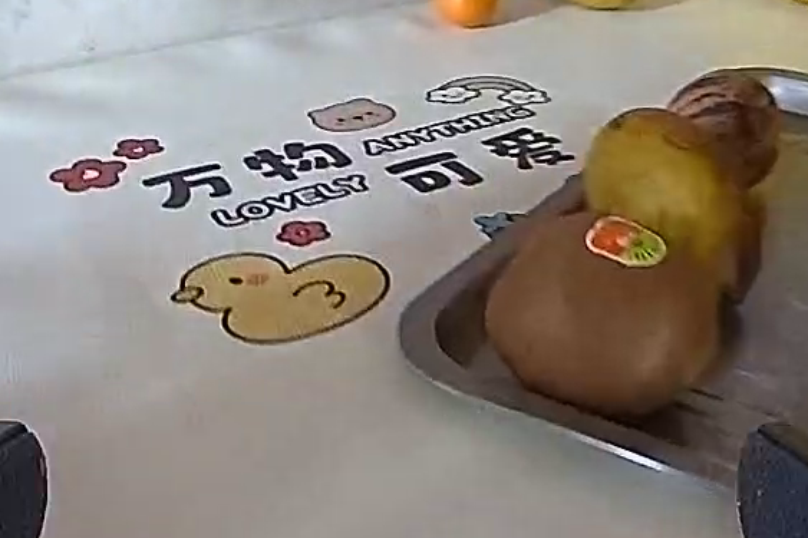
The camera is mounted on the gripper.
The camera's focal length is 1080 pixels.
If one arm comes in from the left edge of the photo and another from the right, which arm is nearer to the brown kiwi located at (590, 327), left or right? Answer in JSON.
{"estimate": "right"}
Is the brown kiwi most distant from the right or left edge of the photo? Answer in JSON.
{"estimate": "left"}
